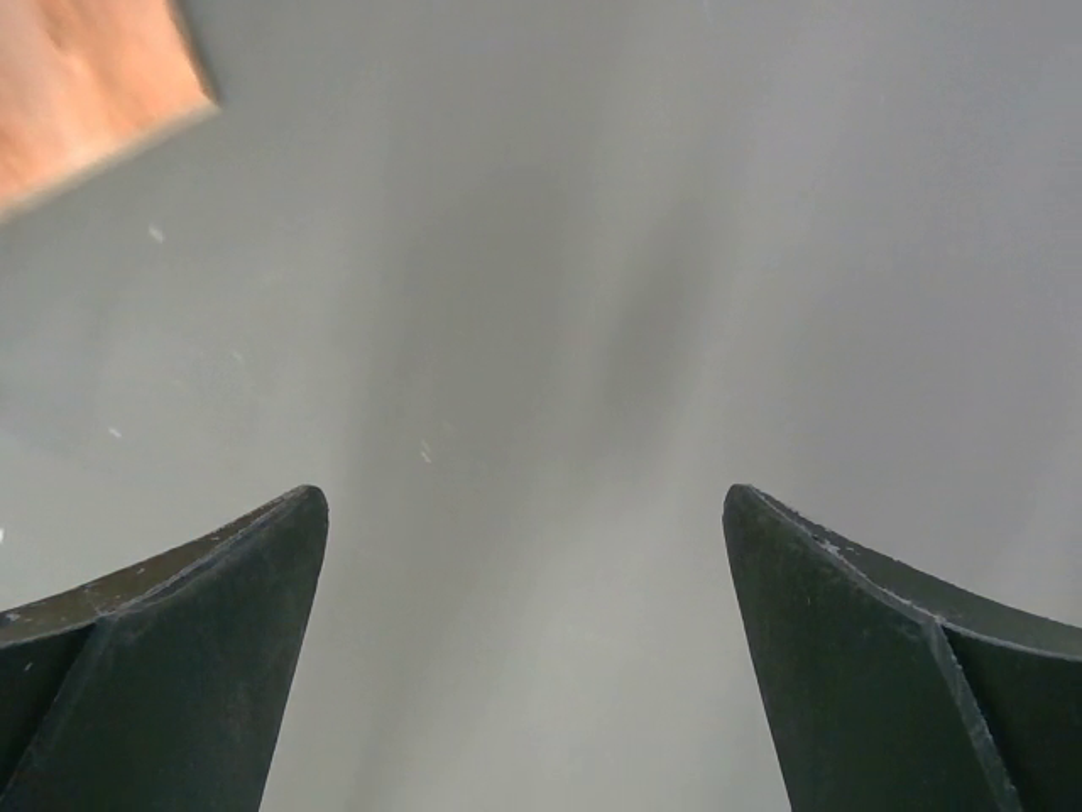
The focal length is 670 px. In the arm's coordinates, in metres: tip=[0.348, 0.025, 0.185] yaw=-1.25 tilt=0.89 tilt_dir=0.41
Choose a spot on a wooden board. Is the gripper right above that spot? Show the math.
Wooden board: pixel (98, 75)
Where the gripper would land: (564, 459)
Error right in the picture: about -0.235 m
Error up in the picture: about 0.189 m
Picture right, in the arm's axes = (cos(yaw), sin(yaw)) = (cos(-1.25), sin(-1.25)) = (0.315, -0.949)
Picture up, in the arm's axes = (-sin(yaw), cos(yaw)) = (0.949, 0.315)
Move = error right * picture right + error up * picture up = -0.235 * (0.315, -0.949) + 0.189 * (0.949, 0.315) = (0.105, 0.283) m
Goal = tip + move = (0.348, 0.025) + (0.105, 0.283) = (0.453, 0.308) m
Length of the move = sqrt(0.105^2 + 0.283^2) = 0.302 m
Lined up (within 0.02 m)? 0.302 >= 0.02, so no
